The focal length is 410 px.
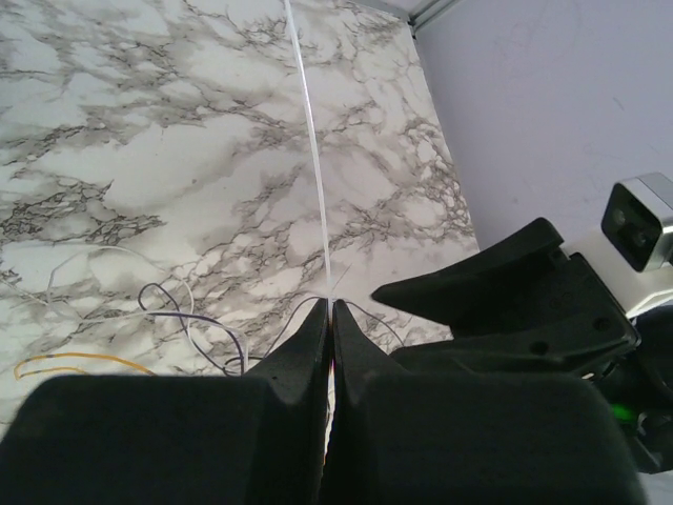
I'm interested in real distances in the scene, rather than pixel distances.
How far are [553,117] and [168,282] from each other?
679 mm

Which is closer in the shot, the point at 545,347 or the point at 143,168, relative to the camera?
the point at 545,347

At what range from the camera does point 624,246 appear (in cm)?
23.2

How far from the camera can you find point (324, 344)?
102 millimetres

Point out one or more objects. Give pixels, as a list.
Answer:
- springy zip tie [312, 147]

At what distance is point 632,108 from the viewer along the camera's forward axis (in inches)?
24.83

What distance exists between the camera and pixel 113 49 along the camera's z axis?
0.392 m

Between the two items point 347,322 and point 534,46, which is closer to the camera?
point 347,322

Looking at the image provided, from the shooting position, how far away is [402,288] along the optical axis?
0.267 metres

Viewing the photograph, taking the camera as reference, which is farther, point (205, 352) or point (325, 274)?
point (325, 274)

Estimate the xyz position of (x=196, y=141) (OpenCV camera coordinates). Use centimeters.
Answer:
(-14.7, -11.8, 43.0)

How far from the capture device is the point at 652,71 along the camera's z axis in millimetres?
606

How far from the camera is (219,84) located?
465 mm

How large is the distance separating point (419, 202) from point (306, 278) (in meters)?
0.276

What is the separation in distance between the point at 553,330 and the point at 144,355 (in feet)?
1.036

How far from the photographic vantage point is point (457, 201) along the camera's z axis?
2.474ft

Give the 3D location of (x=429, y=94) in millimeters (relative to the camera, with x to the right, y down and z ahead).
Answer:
(176, -301, 773)

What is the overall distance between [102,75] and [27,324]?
23.3 centimetres
